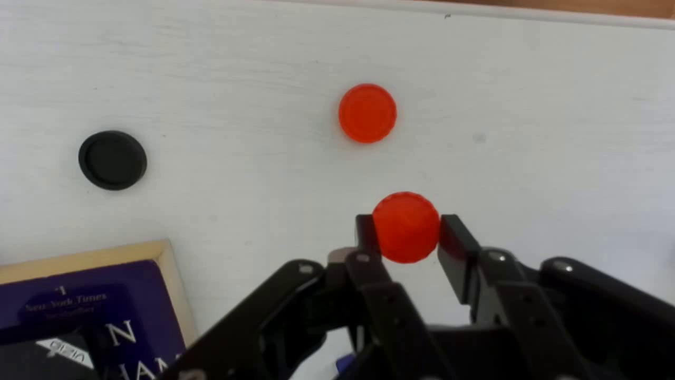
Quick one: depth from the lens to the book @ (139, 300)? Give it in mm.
204
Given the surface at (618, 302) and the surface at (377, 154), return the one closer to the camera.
surface at (618, 302)
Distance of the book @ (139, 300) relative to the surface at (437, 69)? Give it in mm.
201
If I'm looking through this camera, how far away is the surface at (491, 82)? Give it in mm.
215
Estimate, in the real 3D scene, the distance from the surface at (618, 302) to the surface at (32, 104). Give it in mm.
259
